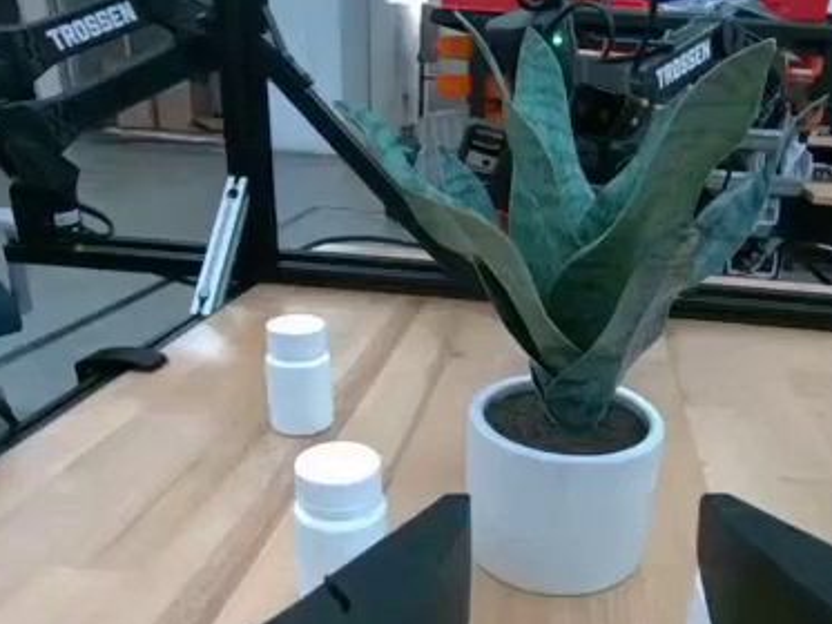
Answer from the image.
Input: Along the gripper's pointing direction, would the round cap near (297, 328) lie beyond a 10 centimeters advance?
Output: yes
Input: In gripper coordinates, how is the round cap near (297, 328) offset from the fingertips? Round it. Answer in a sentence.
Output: You'd move 14 centimeters to the left, 6 centimeters down and 34 centimeters forward.
